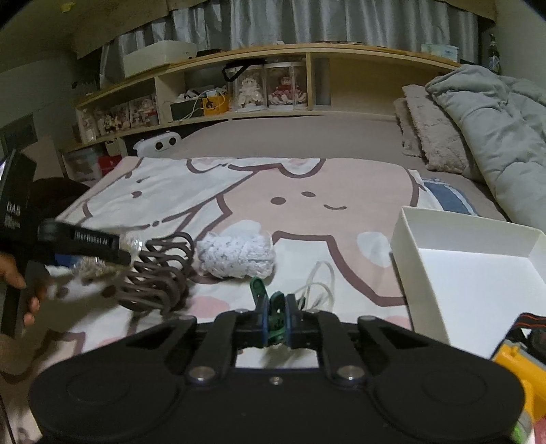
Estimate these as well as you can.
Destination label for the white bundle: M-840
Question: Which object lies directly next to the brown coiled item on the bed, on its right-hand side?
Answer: A bundle of white, yarn-like material lies directly next to the brown coiled item.

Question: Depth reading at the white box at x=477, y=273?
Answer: ~23 centimetres.

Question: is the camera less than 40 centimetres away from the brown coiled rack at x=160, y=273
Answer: Yes.

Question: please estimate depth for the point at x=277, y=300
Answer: ~13 centimetres.

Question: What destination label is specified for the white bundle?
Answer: The destination label specified for the white bundle is M-840.

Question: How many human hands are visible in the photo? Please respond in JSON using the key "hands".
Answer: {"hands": 1}

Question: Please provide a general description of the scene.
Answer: The photo shows a bed covered with a printed cartoon blanket, on which several objects have been placed. Behind the bed is a wooden shelf holding assorted containers, with a curtain above it. A black gripper extends into the foreground, and folded bedding is visible on the right.

